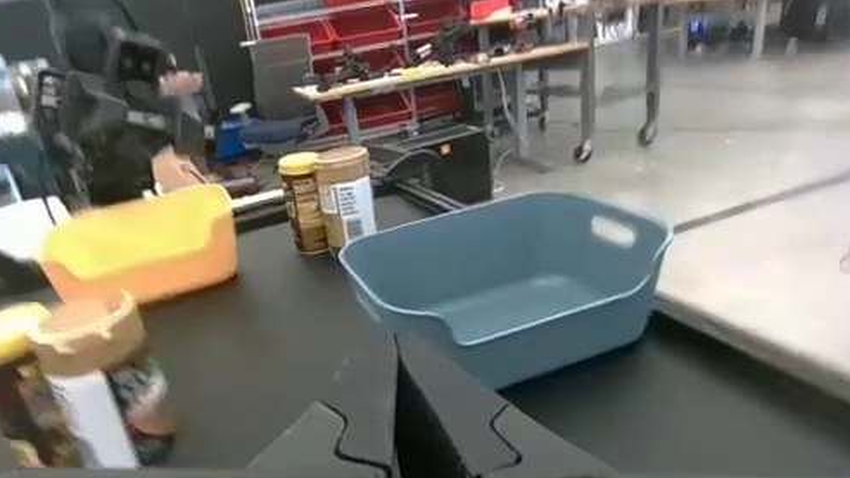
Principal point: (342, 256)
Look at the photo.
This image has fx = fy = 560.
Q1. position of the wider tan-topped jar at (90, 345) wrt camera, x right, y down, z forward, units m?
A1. [-0.132, 0.047, 0.290]

